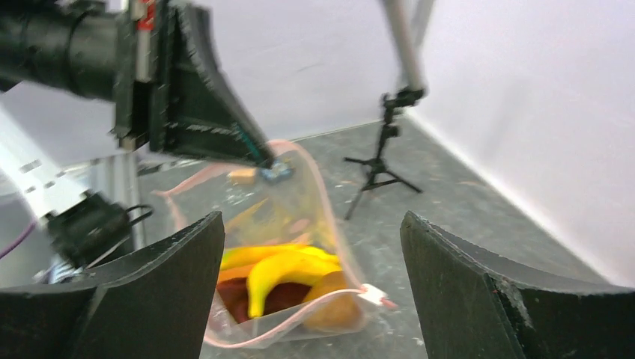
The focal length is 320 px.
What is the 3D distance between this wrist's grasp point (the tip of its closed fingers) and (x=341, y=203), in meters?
0.501

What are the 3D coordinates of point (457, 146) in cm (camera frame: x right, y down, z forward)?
(35.6, -8.7, 81.3)

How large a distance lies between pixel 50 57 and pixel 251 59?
54.2 cm

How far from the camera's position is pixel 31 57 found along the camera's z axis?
19.5 centimetres

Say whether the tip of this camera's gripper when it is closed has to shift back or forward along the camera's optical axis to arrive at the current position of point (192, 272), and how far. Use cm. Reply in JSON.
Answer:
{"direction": "back", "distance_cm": 4.1}

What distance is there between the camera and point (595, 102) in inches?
21.07

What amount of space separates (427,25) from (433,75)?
0.126m

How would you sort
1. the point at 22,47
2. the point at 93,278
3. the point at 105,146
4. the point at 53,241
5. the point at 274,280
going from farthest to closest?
the point at 105,146
the point at 53,241
the point at 274,280
the point at 22,47
the point at 93,278

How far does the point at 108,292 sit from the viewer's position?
66mm

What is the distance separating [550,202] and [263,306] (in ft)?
2.005

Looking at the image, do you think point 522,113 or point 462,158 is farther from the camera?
point 462,158

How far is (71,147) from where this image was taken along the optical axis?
66.9 cm

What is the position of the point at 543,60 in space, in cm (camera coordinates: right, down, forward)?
(42.0, -22.1, 59.2)

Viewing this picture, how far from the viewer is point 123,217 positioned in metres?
0.433

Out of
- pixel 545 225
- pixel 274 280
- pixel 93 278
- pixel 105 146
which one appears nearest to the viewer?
pixel 93 278

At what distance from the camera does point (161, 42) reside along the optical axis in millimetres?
189

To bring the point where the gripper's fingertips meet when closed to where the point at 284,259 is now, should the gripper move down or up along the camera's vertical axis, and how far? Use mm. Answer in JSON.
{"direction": "down", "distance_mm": 71}

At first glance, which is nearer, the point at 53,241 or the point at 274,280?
the point at 274,280

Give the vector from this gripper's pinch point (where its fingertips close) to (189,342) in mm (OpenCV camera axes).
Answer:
(-41, 38, -42)

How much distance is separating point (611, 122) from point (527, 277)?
0.634 metres

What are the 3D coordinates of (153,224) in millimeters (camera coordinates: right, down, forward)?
(-293, 80, 582)

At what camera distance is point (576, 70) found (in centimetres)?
55.0

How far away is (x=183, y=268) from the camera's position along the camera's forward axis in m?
0.102

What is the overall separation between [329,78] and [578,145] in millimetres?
536

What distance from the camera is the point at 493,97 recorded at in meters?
0.698

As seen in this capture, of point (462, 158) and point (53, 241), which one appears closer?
point (53, 241)

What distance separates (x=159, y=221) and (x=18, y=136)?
24.8 cm
